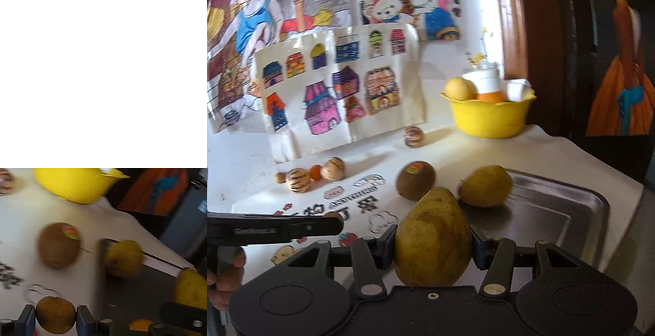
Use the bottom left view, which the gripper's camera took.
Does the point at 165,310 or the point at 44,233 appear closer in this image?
the point at 165,310

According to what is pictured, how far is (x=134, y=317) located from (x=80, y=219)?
23.2 cm

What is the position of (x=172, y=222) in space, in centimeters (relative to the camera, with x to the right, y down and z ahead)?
(56.0, -23.1, 182.9)

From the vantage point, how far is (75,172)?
419mm

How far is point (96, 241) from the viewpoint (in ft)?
1.316

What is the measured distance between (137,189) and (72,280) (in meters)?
0.749

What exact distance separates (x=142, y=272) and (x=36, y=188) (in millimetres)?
270

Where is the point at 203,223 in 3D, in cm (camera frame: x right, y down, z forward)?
(85.9, -24.0, 188.5)

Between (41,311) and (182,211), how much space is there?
1814 millimetres

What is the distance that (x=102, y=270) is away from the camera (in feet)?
1.047

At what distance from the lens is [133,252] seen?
32.2 centimetres

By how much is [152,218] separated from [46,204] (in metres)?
0.952

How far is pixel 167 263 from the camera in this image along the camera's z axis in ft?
1.408

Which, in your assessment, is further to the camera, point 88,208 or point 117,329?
point 88,208

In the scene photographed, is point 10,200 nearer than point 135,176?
Yes

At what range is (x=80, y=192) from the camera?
46.2cm

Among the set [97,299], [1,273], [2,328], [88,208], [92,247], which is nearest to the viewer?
[2,328]

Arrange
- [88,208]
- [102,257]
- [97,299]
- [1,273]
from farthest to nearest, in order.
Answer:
[88,208] → [102,257] → [97,299] → [1,273]

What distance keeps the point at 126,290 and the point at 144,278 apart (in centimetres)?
6.1

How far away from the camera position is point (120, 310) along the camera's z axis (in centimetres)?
28.3

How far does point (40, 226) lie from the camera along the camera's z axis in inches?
13.79

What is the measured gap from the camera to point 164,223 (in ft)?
4.895

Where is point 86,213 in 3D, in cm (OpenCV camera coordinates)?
(-3.4, -8.1, 48.8)
